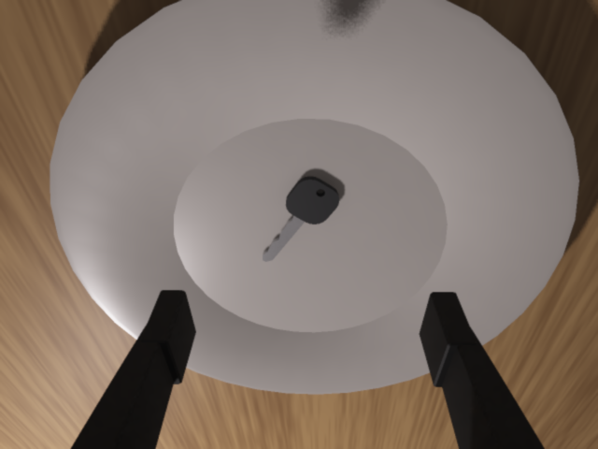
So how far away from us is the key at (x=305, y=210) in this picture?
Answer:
Estimated at 7.0in.
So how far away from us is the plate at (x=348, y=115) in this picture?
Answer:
Estimated at 6.0in.
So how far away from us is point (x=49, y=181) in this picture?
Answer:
Estimated at 7.1in.
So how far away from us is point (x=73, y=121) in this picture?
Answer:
Estimated at 5.7in.
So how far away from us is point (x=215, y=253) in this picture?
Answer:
Estimated at 7.8in.
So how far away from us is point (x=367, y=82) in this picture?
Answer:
Estimated at 5.5in.
